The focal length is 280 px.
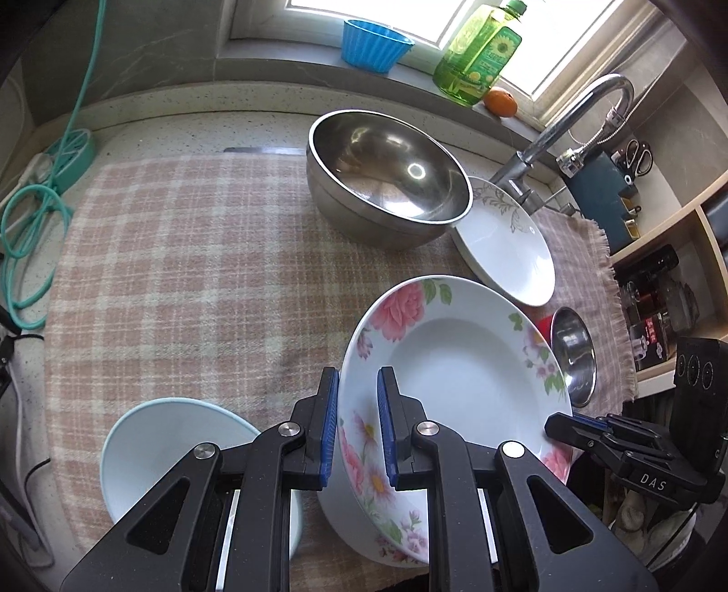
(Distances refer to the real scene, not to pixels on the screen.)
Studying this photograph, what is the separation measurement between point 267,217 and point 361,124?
0.406 ft

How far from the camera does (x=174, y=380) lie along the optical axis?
0.513 feet

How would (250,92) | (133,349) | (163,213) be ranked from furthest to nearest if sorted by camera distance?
(250,92)
(163,213)
(133,349)

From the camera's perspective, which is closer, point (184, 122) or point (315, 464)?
point (315, 464)

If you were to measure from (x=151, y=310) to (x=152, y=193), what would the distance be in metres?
0.12

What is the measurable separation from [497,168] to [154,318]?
0.62 metres

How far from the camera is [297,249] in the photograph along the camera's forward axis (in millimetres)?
221

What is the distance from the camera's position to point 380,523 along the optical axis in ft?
0.29

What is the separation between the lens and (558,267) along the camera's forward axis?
37.2 cm

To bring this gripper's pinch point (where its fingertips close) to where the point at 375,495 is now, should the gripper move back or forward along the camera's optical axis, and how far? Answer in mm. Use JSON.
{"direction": "back", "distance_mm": 31}

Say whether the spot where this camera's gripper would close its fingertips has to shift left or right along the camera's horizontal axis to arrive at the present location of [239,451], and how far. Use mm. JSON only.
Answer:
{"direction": "left", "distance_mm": 36}

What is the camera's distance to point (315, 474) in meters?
0.06

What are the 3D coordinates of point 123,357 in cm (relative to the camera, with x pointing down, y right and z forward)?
(3.9, -16.9, 14.4)

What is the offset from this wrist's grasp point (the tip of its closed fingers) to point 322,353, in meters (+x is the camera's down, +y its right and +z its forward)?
(0.002, -0.026, 0.068)

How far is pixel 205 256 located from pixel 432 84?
1.553 feet

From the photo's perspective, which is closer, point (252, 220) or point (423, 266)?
point (252, 220)

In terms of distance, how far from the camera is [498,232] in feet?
1.09

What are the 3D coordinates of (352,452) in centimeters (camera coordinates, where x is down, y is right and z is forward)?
(6.2, -0.3, 10.4)

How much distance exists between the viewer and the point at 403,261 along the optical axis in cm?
25.4

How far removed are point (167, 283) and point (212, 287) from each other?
38 mm

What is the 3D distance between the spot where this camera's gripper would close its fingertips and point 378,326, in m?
0.03

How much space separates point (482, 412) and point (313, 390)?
4.63 inches

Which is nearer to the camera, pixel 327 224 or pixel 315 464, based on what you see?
pixel 315 464

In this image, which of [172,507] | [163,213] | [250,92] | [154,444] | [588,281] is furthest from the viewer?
[588,281]

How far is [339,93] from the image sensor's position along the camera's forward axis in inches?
12.73

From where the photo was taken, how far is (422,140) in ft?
0.79

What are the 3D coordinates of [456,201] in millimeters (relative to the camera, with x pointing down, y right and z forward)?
(-90, 86, 225)
